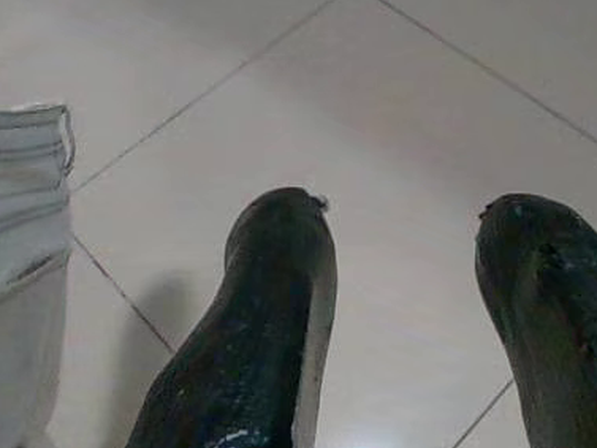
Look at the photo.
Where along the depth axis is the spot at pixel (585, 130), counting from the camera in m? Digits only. 0.801
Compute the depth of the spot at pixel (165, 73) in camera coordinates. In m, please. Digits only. 0.955
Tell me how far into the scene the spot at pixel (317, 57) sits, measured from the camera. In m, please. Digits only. 0.923
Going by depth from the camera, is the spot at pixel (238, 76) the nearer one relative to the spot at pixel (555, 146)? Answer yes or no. no
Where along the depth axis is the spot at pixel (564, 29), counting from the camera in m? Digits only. 0.863
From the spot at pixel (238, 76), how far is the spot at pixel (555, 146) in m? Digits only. 0.455
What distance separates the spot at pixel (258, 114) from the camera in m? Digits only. 0.898
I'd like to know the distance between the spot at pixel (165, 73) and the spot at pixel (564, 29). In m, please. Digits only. 0.583
